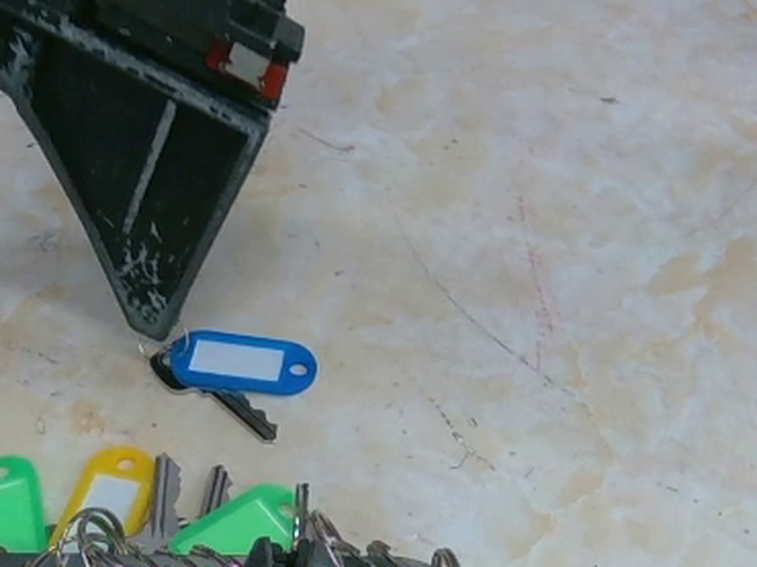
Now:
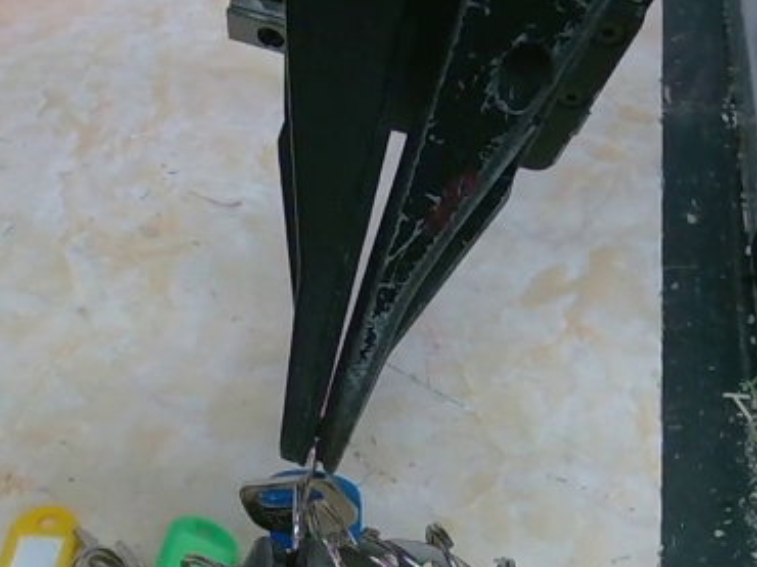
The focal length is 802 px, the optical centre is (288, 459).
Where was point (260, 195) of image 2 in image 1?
[376, 142]
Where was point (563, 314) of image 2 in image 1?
[691, 308]
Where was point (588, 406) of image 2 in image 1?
[709, 412]
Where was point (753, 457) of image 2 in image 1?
out of view
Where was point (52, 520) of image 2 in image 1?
[129, 463]
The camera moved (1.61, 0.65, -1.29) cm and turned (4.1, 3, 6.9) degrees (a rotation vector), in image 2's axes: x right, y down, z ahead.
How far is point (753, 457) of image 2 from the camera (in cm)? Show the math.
Match in image 1: out of view, so can't triangulate
Depth ≈ 27.7 cm
